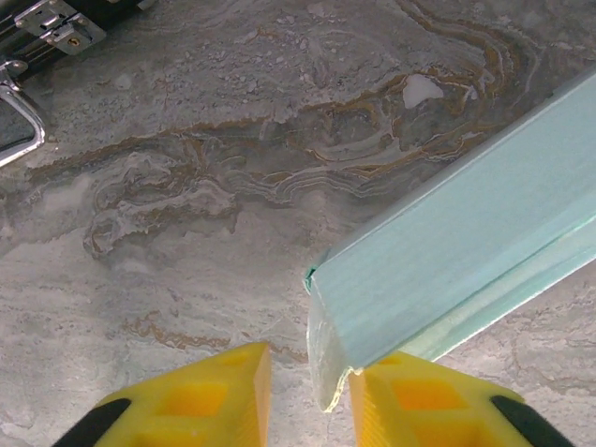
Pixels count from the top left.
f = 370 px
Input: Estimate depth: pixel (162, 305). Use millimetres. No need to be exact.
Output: 231 millimetres.
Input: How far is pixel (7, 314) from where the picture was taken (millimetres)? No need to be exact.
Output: 248 millimetres.
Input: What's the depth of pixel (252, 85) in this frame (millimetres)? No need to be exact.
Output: 218 millimetres.
